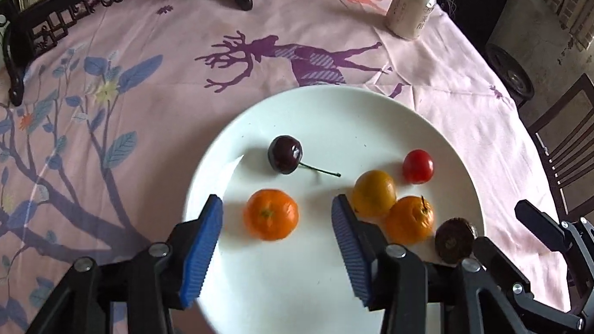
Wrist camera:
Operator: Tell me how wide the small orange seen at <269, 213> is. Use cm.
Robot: 3.8
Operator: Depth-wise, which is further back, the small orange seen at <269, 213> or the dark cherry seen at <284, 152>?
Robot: dark cherry
